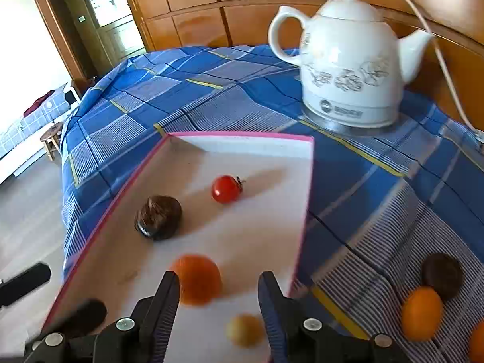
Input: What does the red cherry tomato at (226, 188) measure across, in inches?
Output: 1.2 in wide.
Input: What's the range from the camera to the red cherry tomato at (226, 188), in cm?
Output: Maybe 23.1 cm.
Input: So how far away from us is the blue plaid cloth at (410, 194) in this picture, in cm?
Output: Estimated at 19.0 cm.
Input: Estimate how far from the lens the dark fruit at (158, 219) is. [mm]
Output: That's 221 mm.
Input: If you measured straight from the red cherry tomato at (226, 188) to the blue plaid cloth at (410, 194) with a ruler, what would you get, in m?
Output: They're about 0.189 m apart.
